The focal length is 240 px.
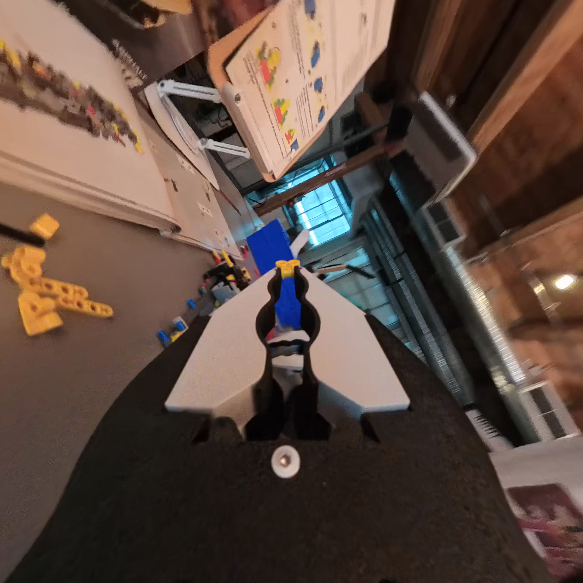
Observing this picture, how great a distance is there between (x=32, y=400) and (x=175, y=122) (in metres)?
0.54

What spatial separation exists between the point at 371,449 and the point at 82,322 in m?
0.17

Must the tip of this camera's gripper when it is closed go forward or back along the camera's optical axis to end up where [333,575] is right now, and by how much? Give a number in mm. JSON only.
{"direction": "back", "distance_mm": 116}

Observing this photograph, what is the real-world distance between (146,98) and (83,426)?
0.49m

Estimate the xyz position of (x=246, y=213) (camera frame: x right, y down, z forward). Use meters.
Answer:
(-0.156, -0.271, 0.853)

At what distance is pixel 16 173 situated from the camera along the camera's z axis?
0.14m

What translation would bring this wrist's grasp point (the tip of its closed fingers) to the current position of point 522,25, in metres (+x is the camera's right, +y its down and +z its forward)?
(2.120, -2.429, 2.093)

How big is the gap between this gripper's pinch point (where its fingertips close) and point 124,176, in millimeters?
186

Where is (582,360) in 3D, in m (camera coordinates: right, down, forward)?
(2.878, 0.682, 2.417)

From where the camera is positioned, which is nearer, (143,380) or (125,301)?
(143,380)

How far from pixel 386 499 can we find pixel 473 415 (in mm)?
963

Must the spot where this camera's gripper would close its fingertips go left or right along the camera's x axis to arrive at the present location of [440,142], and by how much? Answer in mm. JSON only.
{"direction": "right", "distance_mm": 436}

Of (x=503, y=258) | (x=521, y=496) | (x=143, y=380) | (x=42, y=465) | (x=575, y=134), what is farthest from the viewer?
(x=503, y=258)

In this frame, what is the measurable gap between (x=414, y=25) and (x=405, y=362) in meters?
5.17

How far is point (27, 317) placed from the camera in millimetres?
116

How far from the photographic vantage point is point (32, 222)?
14.1 cm

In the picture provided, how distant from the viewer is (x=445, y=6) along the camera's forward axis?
100.57 inches

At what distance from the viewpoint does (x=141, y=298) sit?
0.648 feet

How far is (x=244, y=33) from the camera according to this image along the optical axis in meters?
0.35

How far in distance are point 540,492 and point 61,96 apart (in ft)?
1.56

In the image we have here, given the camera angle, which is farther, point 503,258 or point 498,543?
point 503,258

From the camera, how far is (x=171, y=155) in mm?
389

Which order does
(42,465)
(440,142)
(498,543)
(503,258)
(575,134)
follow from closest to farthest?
(498,543) < (42,465) < (440,142) < (575,134) < (503,258)

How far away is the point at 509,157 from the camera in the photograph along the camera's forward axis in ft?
9.47

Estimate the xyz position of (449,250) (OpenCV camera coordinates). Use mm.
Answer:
(2249, -581, 3481)

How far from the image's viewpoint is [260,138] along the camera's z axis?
19.34 inches

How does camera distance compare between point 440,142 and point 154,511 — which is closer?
point 154,511
